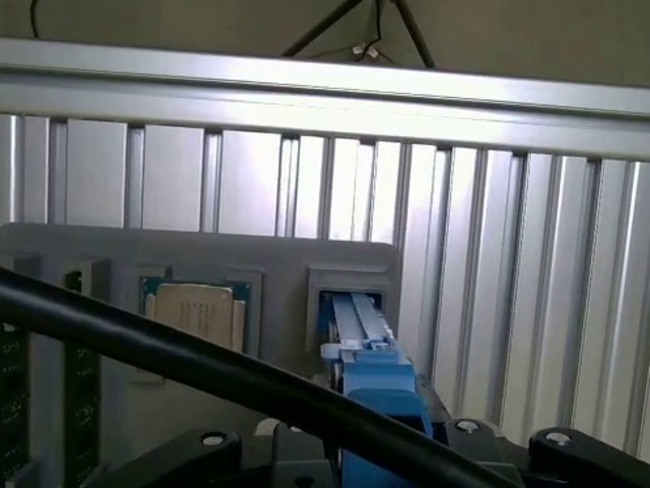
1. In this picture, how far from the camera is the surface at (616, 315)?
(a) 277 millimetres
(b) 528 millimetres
(a)
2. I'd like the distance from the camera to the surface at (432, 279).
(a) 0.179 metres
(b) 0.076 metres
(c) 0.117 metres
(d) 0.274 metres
(d)
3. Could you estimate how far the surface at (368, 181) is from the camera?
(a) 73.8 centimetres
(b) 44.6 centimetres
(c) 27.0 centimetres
(c)
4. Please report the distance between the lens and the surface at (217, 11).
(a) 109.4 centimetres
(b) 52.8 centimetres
(a)
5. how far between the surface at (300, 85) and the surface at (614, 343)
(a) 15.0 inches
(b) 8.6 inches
(b)
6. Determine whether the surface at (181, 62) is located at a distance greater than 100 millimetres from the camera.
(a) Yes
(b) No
(a)
